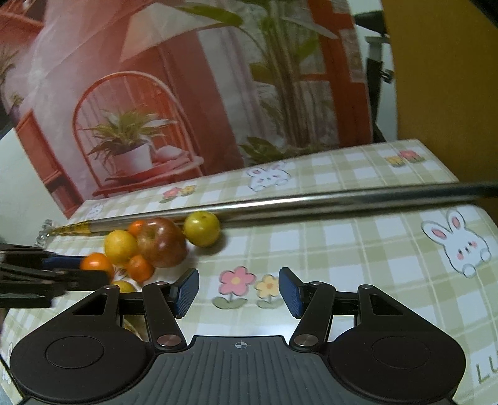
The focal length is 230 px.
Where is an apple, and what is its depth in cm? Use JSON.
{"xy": [161, 241], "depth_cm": 26.3}
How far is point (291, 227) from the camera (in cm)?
28.7
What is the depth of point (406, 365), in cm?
3.8
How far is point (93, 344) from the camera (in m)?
0.048
